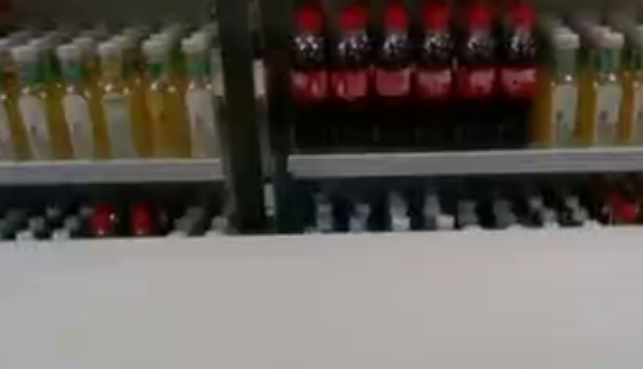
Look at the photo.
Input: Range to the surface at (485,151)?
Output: 1.085 m
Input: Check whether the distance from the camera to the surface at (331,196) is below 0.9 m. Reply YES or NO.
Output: NO
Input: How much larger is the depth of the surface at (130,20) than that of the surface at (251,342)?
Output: 0.931 m
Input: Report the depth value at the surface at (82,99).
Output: 1.158 m
